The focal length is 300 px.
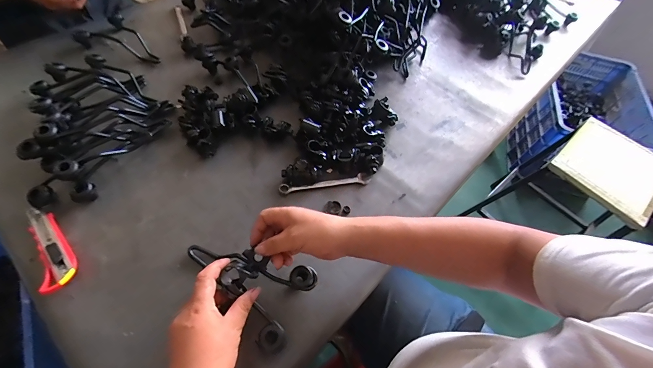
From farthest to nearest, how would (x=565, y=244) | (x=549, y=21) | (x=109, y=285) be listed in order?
(x=549, y=21) → (x=109, y=285) → (x=565, y=244)

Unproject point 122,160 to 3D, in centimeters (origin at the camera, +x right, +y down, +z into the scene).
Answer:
(-36.9, -4.3, 54.0)

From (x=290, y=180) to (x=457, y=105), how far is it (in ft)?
1.406

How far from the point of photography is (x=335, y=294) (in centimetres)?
45.0

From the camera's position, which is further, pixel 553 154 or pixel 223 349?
pixel 553 154

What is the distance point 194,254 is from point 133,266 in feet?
0.296

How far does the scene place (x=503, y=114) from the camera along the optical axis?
643 mm

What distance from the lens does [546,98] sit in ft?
4.271

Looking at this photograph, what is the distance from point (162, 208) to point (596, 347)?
0.554 m

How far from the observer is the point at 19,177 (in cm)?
49.9

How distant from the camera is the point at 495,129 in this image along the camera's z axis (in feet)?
2.041

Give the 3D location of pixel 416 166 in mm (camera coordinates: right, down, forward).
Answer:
(176, -35, 581)

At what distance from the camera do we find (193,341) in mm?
319

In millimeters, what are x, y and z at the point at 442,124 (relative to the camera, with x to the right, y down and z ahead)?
(253, -129, 650)

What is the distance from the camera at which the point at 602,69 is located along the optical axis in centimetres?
152.1

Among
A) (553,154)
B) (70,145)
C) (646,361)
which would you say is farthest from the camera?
(553,154)

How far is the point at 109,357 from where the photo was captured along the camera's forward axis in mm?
382

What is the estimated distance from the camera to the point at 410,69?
0.724 m

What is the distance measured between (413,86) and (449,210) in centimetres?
91.7

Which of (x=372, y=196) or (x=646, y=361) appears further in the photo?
(x=372, y=196)

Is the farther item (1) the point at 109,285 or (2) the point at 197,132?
(2) the point at 197,132

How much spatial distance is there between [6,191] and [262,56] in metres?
0.538

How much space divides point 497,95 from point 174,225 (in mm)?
728
